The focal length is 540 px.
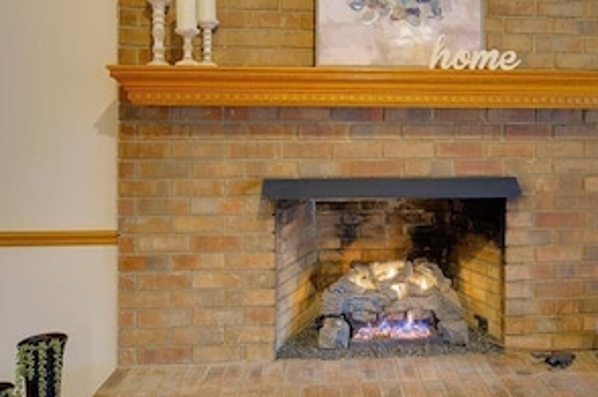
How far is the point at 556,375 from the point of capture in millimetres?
2132

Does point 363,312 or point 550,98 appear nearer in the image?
point 550,98

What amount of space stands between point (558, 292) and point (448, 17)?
1.30m

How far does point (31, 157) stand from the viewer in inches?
96.2

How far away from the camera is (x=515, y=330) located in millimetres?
2339

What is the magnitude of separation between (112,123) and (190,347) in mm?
993

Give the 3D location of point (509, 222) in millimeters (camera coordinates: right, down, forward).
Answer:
(938, 101, 2292)

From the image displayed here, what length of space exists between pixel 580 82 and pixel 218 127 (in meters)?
1.51

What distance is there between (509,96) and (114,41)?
1677 millimetres

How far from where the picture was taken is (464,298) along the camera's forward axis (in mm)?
2653

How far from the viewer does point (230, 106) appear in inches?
89.6

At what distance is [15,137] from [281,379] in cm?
150

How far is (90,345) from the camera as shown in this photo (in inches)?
99.7

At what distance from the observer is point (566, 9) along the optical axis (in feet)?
7.03

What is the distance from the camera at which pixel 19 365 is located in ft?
7.00

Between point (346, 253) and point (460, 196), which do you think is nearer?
point (460, 196)

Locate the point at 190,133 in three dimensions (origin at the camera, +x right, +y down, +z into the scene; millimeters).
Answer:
(-436, -288, 2319)

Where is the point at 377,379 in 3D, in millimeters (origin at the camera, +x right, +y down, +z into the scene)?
(330, 697, 2212)

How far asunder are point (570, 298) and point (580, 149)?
66 centimetres

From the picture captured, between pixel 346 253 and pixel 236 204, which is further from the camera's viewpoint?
pixel 346 253

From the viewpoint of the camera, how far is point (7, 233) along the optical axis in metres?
2.49
